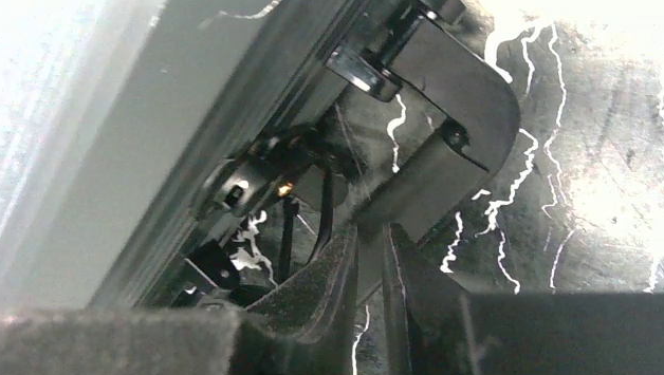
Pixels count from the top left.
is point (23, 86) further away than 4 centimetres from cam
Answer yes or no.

yes

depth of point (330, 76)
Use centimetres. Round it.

14

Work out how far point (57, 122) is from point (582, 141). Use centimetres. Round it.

15

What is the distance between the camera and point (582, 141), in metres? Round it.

0.15

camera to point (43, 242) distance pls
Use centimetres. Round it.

10

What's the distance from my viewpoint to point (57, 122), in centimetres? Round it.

9

